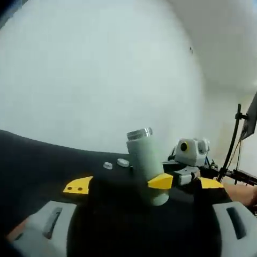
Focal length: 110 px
Nearer to camera: point (179, 221), or point (166, 125)?
A: point (166, 125)
B: point (179, 221)
B
Nearer to camera: point (190, 80), or point (75, 98)?
A: point (190, 80)
B: point (75, 98)
B
Nearer to camera: point (193, 113), or point (115, 44)?
A: point (115, 44)
B: point (193, 113)
A
I'd like the distance from the camera to point (179, 191).
A: 21.7 cm
B: 12.2 cm
C: 6.9 cm
D: 38.6 cm
D
How far do you reckon point (115, 44) is from point (75, 98)?
A: 20.5 cm
B: 38.4 cm
C: 134.0 cm
D: 71.7 cm
B
